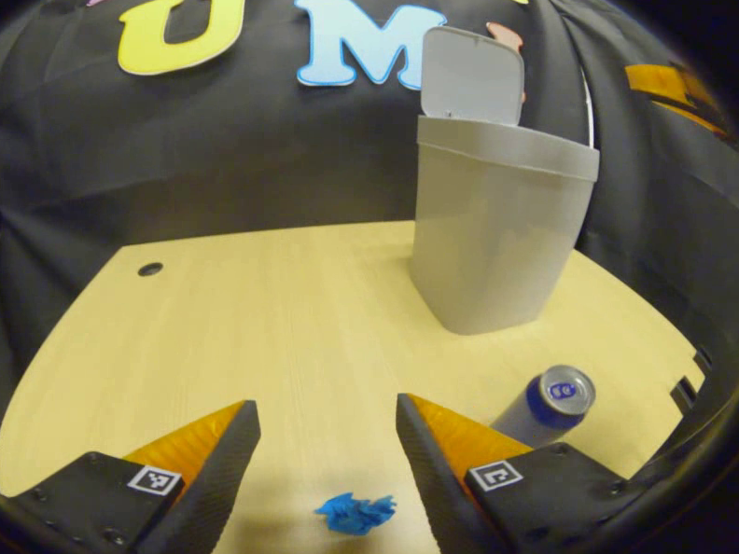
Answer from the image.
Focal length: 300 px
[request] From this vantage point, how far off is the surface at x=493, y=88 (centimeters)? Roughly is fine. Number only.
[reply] 38
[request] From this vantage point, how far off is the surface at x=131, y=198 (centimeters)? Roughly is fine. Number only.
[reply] 52
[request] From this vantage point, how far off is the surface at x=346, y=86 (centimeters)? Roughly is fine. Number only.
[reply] 54
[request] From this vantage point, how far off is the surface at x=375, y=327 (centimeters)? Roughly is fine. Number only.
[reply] 40
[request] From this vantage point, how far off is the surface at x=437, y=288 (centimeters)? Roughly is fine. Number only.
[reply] 42
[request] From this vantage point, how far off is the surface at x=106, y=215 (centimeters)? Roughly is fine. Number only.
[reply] 52
